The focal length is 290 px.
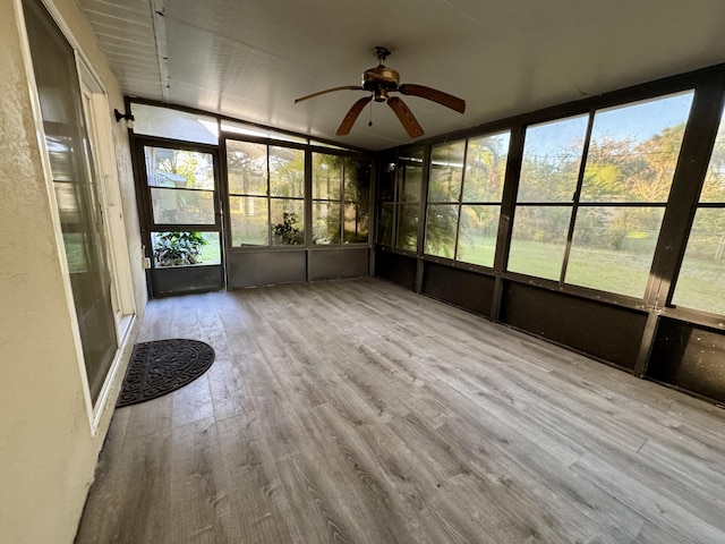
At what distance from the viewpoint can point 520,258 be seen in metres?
3.46

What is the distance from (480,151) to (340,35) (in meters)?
2.45

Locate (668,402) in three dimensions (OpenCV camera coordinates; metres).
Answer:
(2.33, 0.99, 2.24)

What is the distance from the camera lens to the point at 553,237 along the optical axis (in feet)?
10.3

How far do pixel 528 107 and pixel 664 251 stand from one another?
1869 mm

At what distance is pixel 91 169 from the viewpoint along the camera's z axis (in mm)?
2129

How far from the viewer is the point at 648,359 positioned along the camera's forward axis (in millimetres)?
2537

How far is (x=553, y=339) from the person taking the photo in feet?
10.5

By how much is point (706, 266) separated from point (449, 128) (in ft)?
9.75

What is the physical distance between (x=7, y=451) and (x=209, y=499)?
80cm

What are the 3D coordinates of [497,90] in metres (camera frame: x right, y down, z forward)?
(1.27, -1.70, 2.76)

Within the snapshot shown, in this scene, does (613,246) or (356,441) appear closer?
(356,441)

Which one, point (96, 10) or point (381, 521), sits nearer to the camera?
point (381, 521)

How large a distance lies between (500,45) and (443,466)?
8.94 feet

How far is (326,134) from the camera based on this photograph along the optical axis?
475cm

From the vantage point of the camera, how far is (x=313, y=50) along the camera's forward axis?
2.31 meters

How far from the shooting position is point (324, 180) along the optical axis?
5.20m

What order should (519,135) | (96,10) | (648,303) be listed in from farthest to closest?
(519,135) > (648,303) > (96,10)

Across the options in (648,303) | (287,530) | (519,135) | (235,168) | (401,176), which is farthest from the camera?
(401,176)

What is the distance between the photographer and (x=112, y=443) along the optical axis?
1653 millimetres

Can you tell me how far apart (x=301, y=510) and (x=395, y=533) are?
16.7 inches

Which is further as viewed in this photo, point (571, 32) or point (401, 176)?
point (401, 176)

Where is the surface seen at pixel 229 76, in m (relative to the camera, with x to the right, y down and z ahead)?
(-1.33, -1.95, 2.94)
